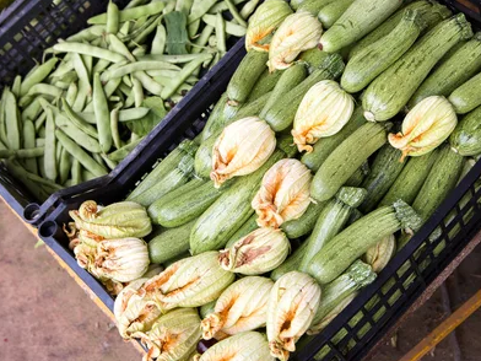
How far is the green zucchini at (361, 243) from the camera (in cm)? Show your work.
Endpoints: (306, 272), (413, 209)
Actual span ≈ 32.4 cm
Span in pixels = √((413 - 306)² + (272 - 209)²) = 124 px
Focal length ≈ 710 px
Distance from the camera = focal length × actual span / span in pixels = 710 × 32.4 / 124 = 185.5 cm
